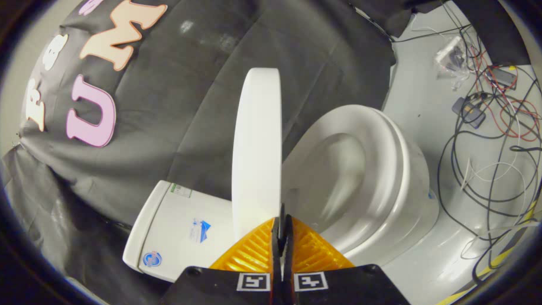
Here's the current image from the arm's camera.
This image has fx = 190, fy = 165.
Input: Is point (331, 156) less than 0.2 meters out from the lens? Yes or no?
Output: no
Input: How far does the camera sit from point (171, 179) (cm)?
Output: ~70 centimeters
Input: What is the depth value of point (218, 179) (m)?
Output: ~0.74 meters
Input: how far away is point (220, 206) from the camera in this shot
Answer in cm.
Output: ~52 centimeters
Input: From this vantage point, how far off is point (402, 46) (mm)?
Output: ~708 millimeters
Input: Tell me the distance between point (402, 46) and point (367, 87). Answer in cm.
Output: ~41 centimeters
